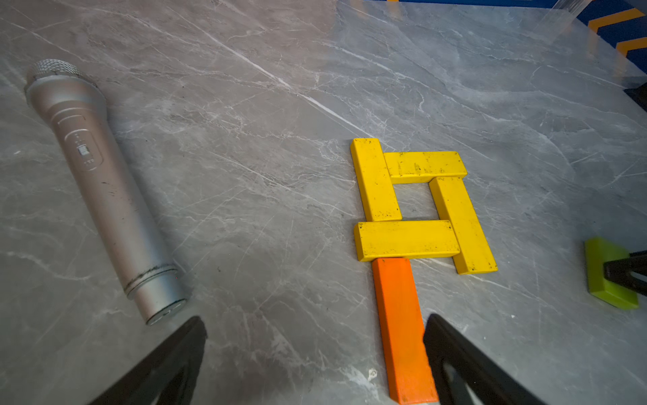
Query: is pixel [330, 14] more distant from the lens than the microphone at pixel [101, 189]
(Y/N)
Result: Y
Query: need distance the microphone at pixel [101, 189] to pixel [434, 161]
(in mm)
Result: 295 millimeters
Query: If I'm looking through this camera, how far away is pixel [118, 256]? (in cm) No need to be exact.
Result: 15 centimeters
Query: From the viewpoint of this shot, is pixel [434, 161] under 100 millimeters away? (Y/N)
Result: N
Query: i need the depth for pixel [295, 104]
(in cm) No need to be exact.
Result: 28 centimeters
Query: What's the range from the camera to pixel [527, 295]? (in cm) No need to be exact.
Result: 21 centimeters
